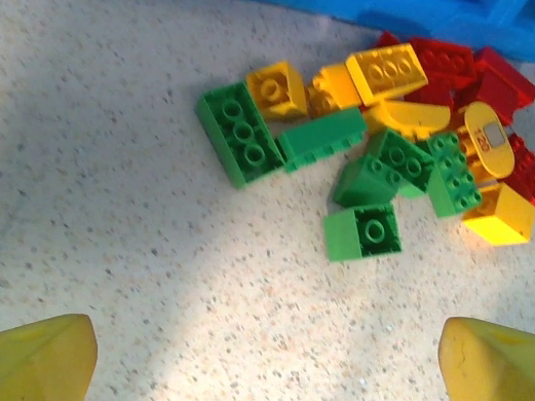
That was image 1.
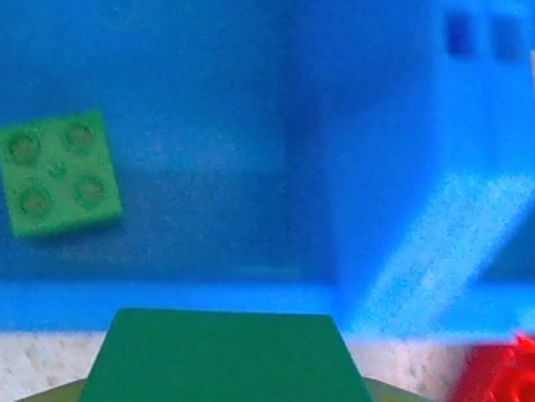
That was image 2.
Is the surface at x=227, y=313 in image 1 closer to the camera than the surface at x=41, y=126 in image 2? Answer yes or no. no
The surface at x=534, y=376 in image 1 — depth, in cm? 6.5 centimetres
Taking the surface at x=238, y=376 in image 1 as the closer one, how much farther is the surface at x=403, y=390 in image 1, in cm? 3.8 centimetres
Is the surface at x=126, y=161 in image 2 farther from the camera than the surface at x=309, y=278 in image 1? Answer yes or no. no
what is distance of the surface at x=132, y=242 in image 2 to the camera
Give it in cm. 21.8 centimetres
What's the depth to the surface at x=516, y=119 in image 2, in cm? 13.2 centimetres
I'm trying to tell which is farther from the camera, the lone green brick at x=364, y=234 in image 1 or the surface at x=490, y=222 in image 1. the surface at x=490, y=222 in image 1
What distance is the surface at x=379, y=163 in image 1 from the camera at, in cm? 27.5 centimetres
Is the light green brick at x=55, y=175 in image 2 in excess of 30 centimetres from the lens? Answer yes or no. no
